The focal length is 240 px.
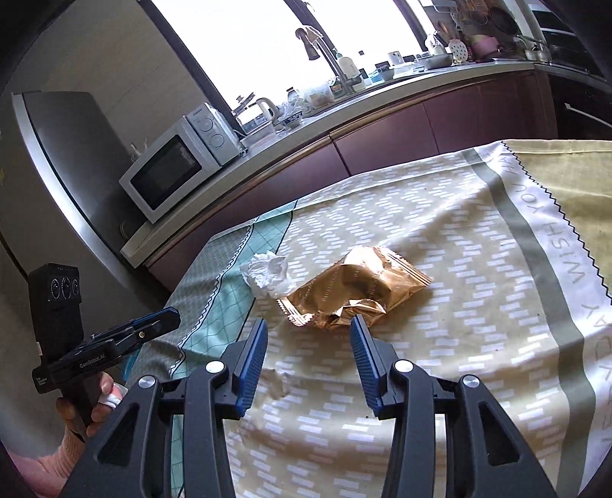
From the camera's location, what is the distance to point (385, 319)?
0.544 ft

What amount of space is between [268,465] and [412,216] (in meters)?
0.26

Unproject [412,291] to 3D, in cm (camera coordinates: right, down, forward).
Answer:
(7.7, 1.9, 15.9)

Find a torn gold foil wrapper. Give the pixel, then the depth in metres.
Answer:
[356, 293], 0.182 metres

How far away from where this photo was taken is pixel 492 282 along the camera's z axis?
13.4cm

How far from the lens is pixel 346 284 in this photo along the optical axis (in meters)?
0.19

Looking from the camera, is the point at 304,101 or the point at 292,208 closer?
the point at 292,208

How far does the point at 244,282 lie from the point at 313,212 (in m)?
0.14

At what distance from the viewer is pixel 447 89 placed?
0.52 m

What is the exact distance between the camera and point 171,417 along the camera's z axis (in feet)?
0.21

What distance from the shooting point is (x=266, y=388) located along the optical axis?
168mm

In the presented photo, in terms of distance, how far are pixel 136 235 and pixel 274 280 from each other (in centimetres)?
78.7

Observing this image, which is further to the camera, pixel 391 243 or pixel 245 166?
pixel 245 166

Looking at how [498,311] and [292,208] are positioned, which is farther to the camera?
[292,208]

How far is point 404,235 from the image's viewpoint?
0.672 feet

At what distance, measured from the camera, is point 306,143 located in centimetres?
58.6

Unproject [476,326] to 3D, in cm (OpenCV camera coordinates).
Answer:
(11.1, 4.0, 12.2)

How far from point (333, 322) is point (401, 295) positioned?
0.05 metres
